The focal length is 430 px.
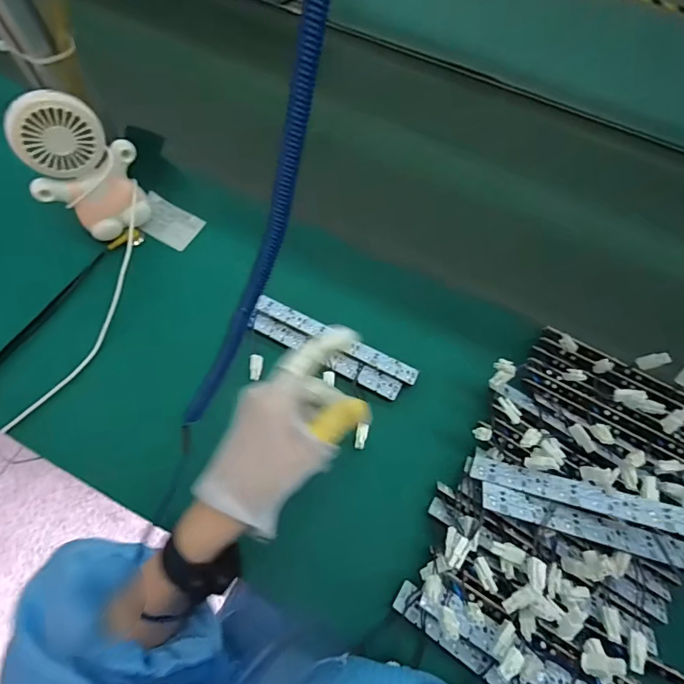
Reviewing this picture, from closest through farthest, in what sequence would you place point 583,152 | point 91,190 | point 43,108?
point 43,108
point 91,190
point 583,152

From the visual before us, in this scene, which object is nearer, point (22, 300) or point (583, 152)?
point (583, 152)

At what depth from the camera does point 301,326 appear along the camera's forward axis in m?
0.458

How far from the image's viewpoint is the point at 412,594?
0.363 m

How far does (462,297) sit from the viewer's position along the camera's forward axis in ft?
1.614

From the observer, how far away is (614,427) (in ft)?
1.381

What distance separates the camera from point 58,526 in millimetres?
1084

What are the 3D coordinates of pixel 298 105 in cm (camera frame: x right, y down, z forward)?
(-1.7, -9.5, 17.0)

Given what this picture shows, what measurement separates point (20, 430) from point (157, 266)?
21.6cm

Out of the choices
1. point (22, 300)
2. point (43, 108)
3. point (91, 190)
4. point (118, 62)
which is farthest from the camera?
point (118, 62)

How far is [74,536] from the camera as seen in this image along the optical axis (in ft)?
3.537

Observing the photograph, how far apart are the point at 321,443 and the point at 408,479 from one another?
0.167 m

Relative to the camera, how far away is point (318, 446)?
11.50 inches

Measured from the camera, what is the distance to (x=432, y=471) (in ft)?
1.380

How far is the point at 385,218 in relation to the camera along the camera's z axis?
0.525m

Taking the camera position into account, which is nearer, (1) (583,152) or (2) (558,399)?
(2) (558,399)

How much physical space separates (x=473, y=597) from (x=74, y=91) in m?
0.593

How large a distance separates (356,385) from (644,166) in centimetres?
55.5

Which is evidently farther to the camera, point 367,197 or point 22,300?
point 22,300

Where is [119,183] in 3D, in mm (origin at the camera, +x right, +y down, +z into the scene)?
(-249, -178, 478)

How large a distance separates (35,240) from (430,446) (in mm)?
792

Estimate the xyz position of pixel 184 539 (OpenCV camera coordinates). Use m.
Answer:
(-0.108, 0.136, 0.293)

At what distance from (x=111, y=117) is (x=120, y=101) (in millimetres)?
38
